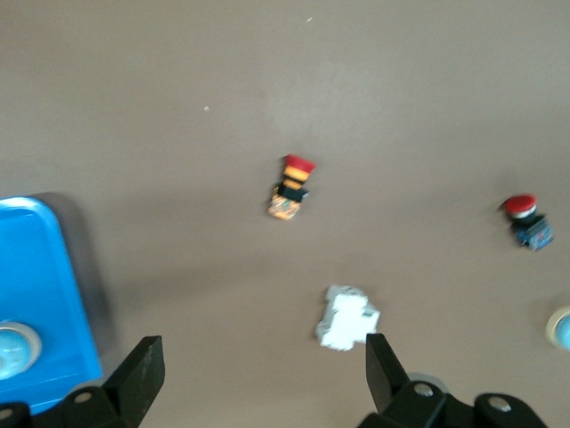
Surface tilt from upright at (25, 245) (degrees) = 89°
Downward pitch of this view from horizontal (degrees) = 77°
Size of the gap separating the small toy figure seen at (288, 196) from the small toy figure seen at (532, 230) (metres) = 0.290m
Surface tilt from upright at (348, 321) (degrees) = 88°
